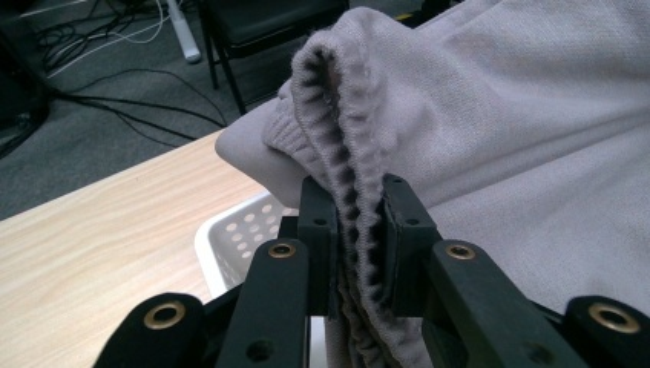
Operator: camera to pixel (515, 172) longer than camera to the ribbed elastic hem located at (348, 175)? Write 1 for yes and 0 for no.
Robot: 1
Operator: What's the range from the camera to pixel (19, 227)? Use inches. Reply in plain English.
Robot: In this image, the depth of pixel (19, 227) is roughly 13.3 inches.
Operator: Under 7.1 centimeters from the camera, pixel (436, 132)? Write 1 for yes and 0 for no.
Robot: 0
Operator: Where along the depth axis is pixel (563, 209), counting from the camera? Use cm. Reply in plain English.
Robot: The depth of pixel (563, 209) is 12.9 centimeters.
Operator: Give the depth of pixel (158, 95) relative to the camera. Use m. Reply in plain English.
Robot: Looking through the camera, pixel (158, 95) is about 1.416 meters away.
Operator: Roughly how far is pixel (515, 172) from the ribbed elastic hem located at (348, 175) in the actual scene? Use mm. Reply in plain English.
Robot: The distance from pixel (515, 172) to the ribbed elastic hem located at (348, 175) is 73 millimeters.
